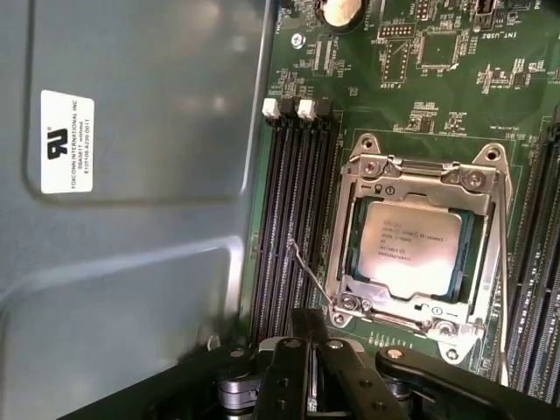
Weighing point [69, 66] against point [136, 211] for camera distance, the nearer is point [69, 66].
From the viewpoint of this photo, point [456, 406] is 3.4 in away.
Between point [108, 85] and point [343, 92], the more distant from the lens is point [343, 92].
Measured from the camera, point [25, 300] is 4.1 in away.
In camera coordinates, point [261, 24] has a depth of 7.4 in.
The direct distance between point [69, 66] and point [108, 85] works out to 0.5 in.
